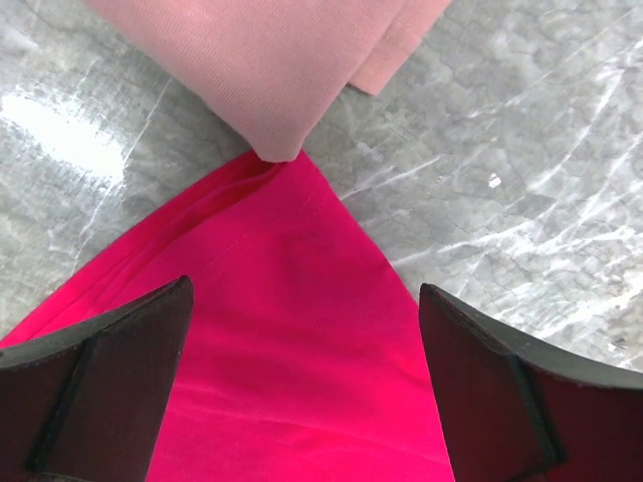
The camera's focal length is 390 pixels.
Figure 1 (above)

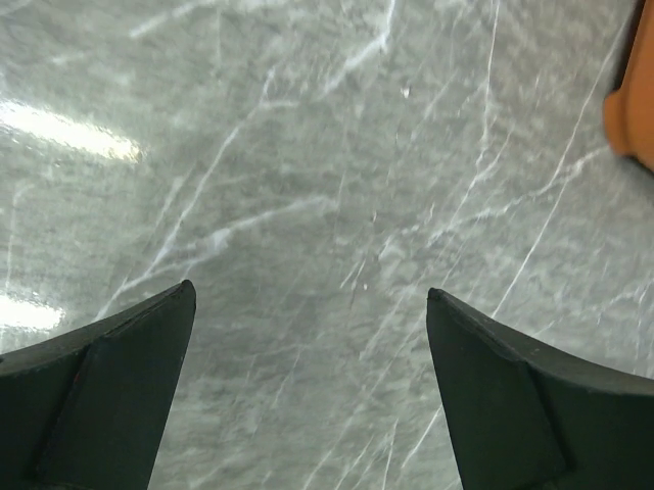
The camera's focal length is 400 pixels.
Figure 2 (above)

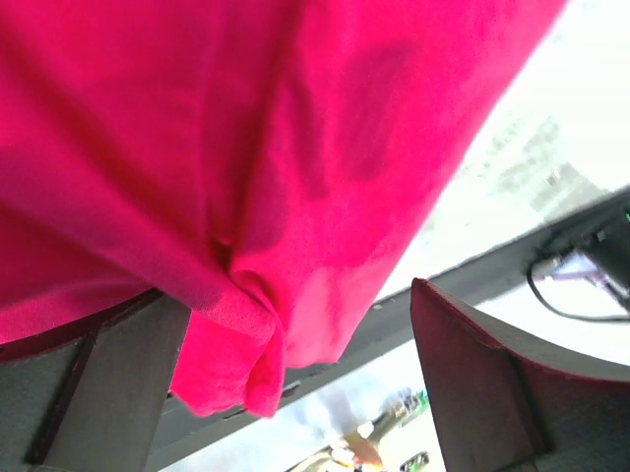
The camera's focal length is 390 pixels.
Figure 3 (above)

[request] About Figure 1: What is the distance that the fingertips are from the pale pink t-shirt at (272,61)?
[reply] The pale pink t-shirt at (272,61) is 8 centimeters away.
